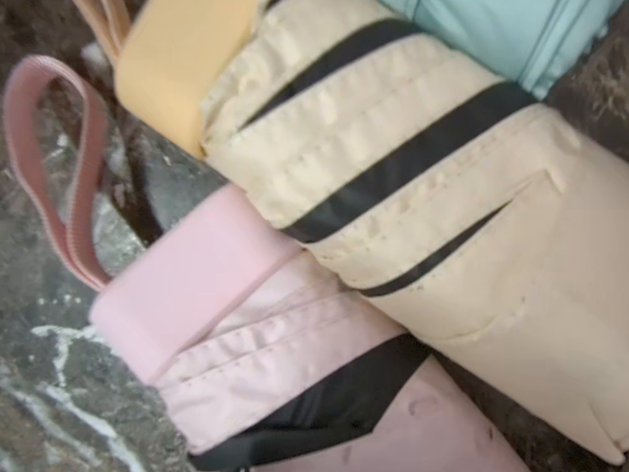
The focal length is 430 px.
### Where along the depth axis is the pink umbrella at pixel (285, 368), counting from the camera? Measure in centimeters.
10.6 centimeters or so.

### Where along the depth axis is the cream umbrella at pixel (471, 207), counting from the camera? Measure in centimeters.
8.8 centimeters or so.

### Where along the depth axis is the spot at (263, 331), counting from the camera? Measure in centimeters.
10.8 centimeters or so.

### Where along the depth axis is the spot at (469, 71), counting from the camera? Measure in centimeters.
9.5 centimeters or so.

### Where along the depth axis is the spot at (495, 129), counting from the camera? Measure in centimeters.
9.0 centimeters or so.

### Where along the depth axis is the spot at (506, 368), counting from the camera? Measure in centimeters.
9.4 centimeters or so.

